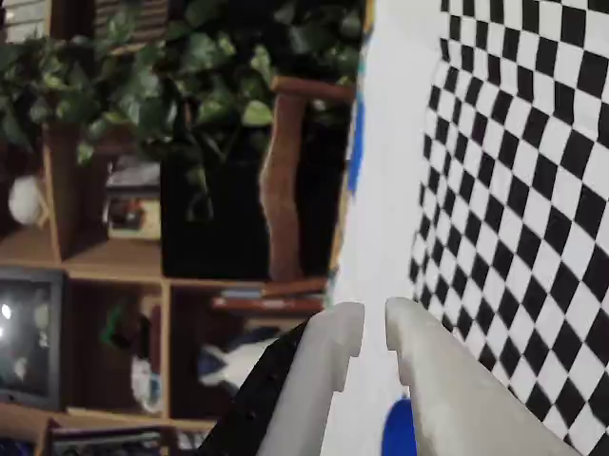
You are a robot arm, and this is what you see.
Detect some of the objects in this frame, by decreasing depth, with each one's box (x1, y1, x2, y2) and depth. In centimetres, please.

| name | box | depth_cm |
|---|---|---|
| green toy | [101, 304, 131, 350] | 141.8 |
| wooden shelf | [0, 227, 57, 268] | 141.1 |
| wooden shelf | [64, 239, 162, 282] | 138.6 |
| book | [212, 295, 324, 314] | 135.6 |
| white round object | [9, 176, 43, 225] | 134.5 |
| wooden shelf | [167, 278, 265, 290] | 134.0 |
| wooden shelf | [67, 408, 216, 431] | 130.2 |
| green leafy plant | [0, 0, 362, 212] | 97.8 |
| black and white checkered cloth | [410, 0, 609, 456] | 28.0 |

